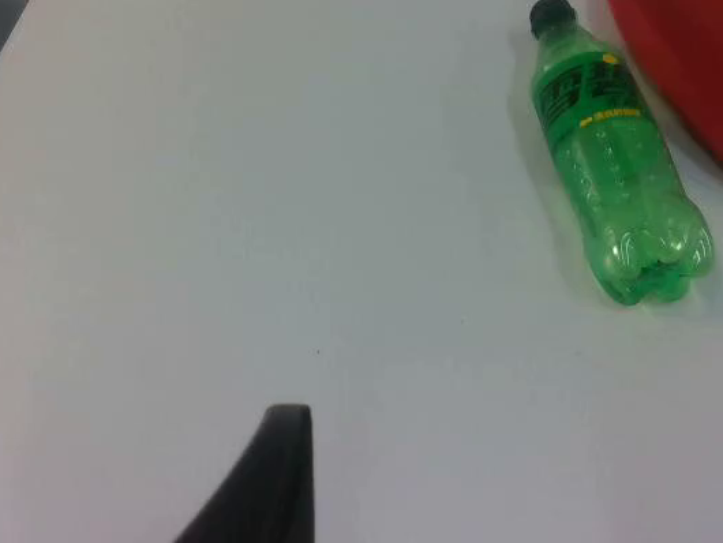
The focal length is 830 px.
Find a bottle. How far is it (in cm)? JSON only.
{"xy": [647, 236], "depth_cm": 44.9}
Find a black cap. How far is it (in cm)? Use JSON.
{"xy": [553, 10], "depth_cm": 58.6}
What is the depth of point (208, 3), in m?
0.660
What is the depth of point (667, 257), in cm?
44.4
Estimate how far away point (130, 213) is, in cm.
51.7
